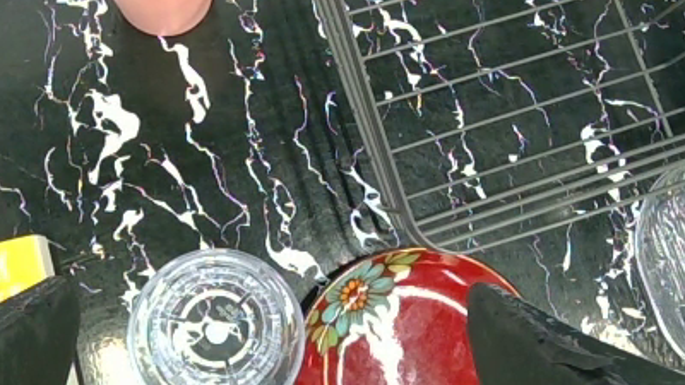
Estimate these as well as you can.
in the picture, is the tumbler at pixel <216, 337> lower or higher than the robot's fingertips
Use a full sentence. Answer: The tumbler at pixel <216, 337> is lower in the picture.
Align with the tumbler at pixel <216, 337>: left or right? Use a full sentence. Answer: Measured against the claw, the tumbler at pixel <216, 337> lies left.
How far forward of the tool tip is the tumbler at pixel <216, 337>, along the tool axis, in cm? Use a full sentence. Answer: The forward distance from the fingertips along the approach axis to the tumbler at pixel <216, 337> is 11.7 cm.
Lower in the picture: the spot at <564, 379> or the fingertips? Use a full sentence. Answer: The spot at <564, 379> is lower in the picture.
